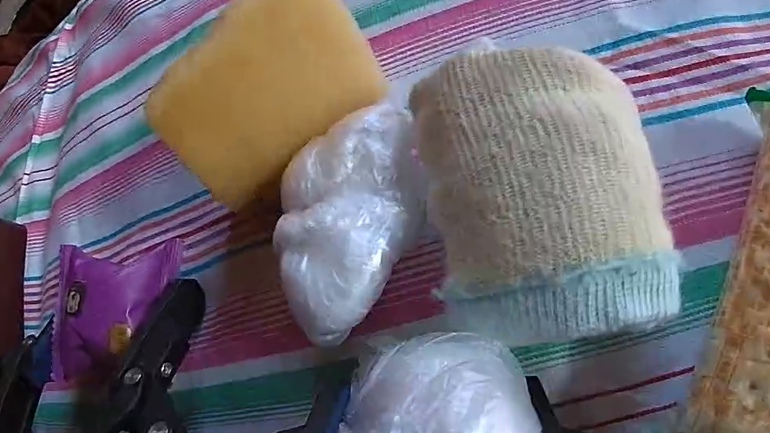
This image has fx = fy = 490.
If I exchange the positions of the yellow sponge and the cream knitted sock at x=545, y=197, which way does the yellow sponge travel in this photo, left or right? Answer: right
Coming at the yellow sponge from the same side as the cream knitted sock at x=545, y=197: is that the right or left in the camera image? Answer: right
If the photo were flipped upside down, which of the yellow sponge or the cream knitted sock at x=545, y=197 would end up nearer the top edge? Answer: the cream knitted sock
